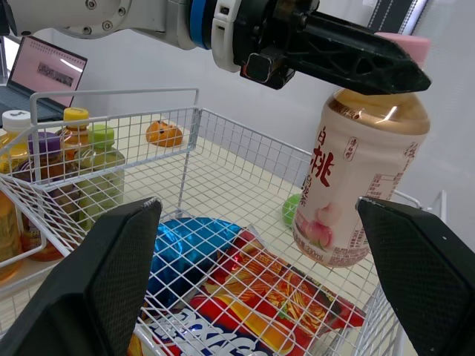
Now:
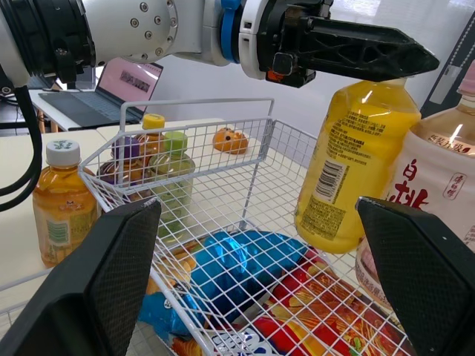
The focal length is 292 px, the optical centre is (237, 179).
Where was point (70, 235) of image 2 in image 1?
out of view
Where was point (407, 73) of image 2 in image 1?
moved
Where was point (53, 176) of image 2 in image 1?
out of view
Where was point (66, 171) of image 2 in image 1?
out of view
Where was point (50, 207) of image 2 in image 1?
out of view
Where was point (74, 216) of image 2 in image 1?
out of view
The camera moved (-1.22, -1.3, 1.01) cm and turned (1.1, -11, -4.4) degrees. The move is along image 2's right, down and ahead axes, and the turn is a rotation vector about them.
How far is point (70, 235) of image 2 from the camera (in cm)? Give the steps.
In image 1: out of view, so can't triangulate
Depth ≈ 30.9 cm
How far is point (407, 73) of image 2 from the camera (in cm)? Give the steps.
In image 1: it moved, so can't triangulate
Depth ≈ 16.0 cm
